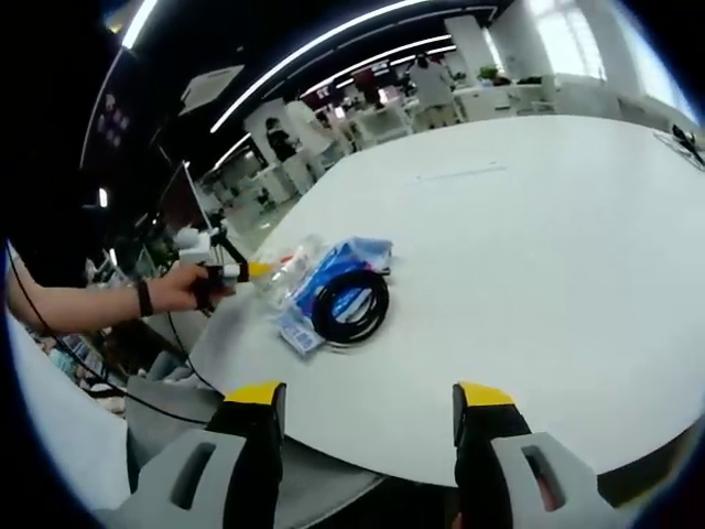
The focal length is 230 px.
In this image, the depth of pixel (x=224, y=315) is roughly 513 millimetres.
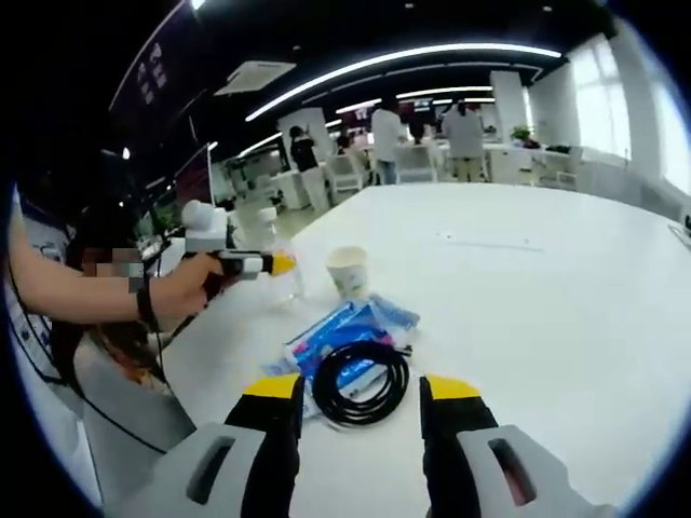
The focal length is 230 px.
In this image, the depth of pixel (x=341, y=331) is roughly 301 millimetres.
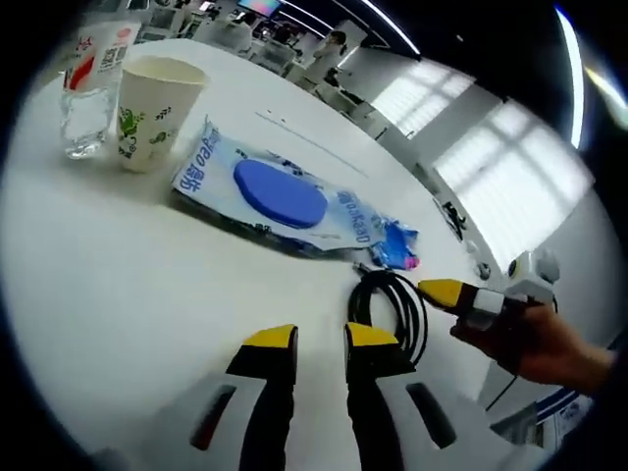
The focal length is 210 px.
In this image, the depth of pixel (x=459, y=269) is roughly 660 millimetres.
